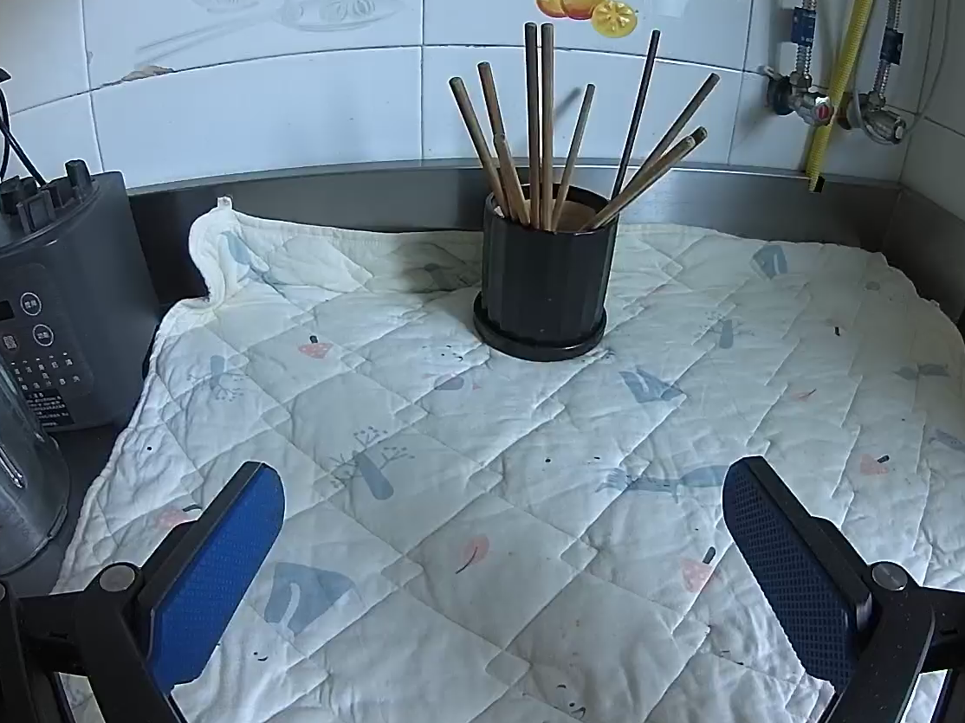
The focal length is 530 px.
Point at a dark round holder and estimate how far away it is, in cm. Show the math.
Position in the image: (540, 305)
Edge pixels: (481, 265), (607, 279)
Size in the image = √((607 − 481)² + (279 − 265)²) = 127 px
True size ≈ 11.2 cm
Depth = focal length × true size / size in the image = 530 × 11.2 / 127 = 46.7 cm
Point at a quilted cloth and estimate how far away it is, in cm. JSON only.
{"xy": [501, 617], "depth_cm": 27.1}
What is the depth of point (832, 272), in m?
0.622
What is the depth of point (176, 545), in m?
0.078
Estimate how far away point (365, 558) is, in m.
0.298
